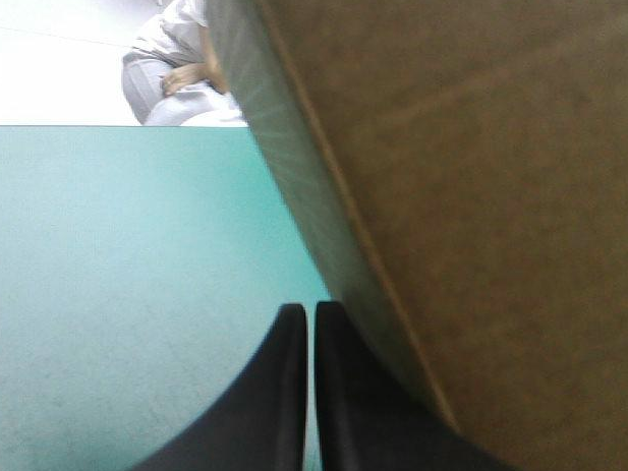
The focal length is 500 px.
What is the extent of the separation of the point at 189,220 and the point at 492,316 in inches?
25.92

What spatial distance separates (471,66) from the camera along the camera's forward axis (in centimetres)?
6.4

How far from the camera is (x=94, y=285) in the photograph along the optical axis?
52.9 centimetres

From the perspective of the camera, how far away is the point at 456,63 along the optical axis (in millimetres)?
63

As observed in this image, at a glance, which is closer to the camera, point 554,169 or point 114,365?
point 554,169

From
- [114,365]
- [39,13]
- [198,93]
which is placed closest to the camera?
[114,365]

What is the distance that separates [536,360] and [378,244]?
32mm

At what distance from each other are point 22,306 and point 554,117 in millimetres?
506

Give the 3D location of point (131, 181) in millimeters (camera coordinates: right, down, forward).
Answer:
(-252, -75, 693)

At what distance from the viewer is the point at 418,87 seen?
6.4 cm

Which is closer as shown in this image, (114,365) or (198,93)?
(114,365)

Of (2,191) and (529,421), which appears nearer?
(529,421)

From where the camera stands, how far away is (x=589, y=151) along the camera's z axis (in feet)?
0.225

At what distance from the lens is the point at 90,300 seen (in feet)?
1.683

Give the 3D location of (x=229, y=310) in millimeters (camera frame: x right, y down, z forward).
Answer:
(-103, 91, 617)

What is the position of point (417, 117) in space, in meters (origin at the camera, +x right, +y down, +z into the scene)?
(0.014, -0.016, 0.066)

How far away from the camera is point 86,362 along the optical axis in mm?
462

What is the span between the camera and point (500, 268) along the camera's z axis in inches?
2.91

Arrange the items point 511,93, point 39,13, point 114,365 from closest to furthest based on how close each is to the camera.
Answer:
1. point 511,93
2. point 114,365
3. point 39,13

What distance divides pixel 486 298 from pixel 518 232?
0.011 m

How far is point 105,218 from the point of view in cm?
61.2

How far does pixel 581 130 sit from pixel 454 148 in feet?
0.056
